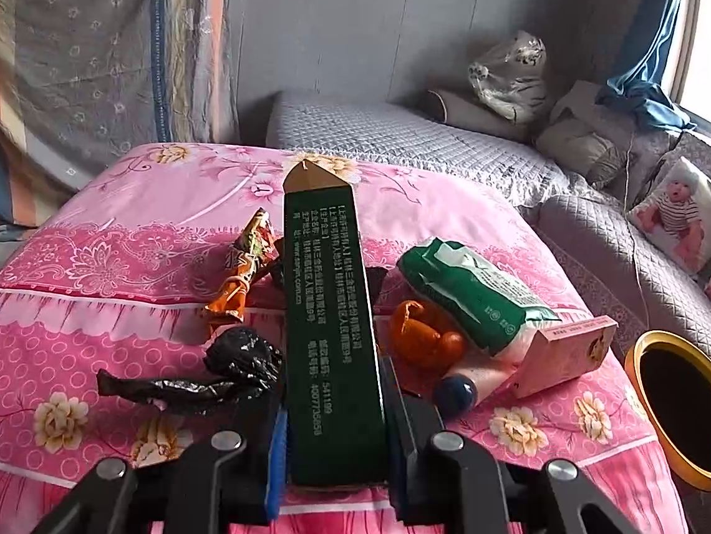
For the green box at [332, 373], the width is 0.024 metres.
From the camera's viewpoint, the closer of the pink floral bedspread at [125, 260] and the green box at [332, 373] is the green box.
